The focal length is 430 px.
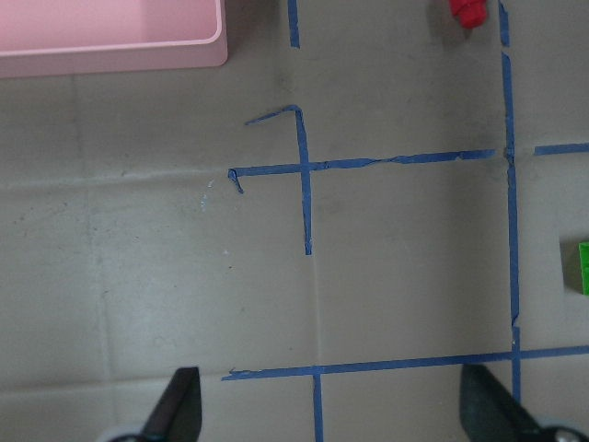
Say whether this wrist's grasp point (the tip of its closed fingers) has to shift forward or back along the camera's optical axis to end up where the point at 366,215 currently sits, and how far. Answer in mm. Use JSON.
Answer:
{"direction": "forward", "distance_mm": 337}

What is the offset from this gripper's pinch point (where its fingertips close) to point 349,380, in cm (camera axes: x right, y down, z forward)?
(5.1, 13.3, 35.0)

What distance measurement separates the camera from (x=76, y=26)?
477mm

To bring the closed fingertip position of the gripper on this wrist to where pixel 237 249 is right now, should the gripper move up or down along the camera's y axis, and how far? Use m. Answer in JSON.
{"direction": "up", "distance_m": 0.025}

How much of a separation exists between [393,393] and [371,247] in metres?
0.179

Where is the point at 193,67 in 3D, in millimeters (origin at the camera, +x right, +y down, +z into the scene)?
(-116, -173, 482)

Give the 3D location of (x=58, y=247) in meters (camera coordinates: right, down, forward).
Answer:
(-0.276, 0.030, 0.495)

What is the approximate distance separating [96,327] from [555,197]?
0.558 meters

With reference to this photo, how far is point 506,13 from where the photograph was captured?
48.3cm

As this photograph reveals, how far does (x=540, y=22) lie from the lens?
19.05 inches

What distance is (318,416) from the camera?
0.513m

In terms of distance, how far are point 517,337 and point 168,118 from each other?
48.2 centimetres

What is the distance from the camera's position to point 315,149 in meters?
0.491

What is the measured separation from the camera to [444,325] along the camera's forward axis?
0.507 metres

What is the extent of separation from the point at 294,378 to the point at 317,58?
1.225 feet

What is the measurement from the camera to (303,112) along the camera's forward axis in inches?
19.21

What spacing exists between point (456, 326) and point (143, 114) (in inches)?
17.29

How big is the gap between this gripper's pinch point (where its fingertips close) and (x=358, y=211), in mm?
349

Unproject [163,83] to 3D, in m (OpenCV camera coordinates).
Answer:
(-0.150, -0.156, 0.484)

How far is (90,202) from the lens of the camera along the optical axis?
0.492 m

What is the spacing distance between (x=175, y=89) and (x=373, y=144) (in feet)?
0.765

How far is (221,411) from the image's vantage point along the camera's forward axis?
1.679ft
